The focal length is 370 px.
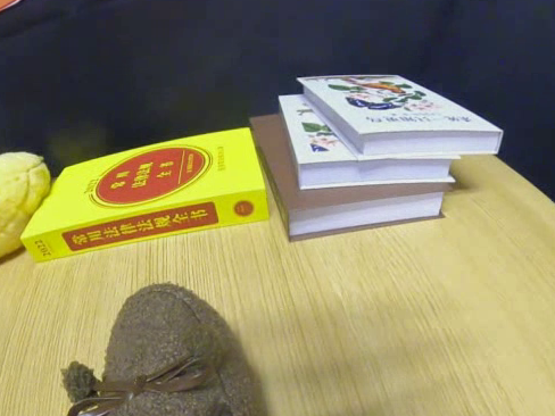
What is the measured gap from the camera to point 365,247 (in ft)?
1.048

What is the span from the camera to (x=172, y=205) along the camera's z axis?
35.5 centimetres

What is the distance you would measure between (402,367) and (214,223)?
23.7cm

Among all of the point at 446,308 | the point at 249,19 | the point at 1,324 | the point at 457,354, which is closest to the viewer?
the point at 457,354

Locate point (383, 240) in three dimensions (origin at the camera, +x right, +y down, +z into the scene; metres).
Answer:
(0.095, 0.031, 0.327)

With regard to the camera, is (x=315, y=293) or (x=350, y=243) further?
(x=350, y=243)

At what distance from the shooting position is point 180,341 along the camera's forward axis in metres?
0.160

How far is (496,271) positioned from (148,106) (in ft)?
1.857

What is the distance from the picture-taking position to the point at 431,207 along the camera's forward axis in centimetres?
35.1

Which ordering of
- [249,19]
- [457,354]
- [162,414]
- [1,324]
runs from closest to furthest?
[162,414] → [457,354] → [1,324] → [249,19]

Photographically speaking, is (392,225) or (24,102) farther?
(24,102)

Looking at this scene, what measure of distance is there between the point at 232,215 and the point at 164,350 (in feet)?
0.725

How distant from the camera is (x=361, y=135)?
316 mm

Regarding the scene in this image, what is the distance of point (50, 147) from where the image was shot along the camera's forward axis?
59.2 cm

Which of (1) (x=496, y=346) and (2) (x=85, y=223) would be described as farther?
(2) (x=85, y=223)

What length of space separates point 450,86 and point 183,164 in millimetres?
522

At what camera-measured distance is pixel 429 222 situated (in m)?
0.347

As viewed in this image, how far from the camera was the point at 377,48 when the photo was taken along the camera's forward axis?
0.580m

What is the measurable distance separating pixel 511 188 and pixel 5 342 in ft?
1.918

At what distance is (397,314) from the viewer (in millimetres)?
247

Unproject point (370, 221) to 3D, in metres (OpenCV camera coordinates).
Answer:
(0.088, 0.012, 0.350)

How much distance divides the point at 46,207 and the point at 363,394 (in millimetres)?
405

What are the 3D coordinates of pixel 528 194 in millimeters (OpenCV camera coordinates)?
(302, -39, 385)
